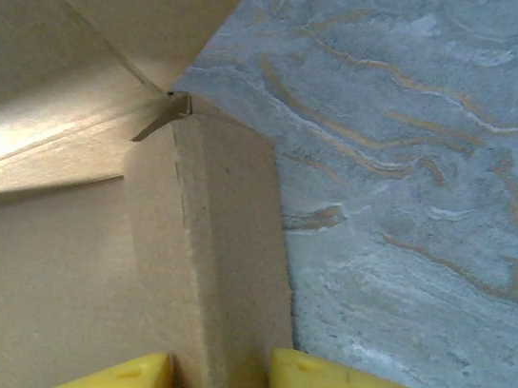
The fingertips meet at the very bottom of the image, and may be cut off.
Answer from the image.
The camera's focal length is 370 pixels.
Sideways adjustment for the box at (57, 266)?

left: 0.068 m

How much reach is still needed along the approach axis to get level with the box at (57, 266)?

0.065 m

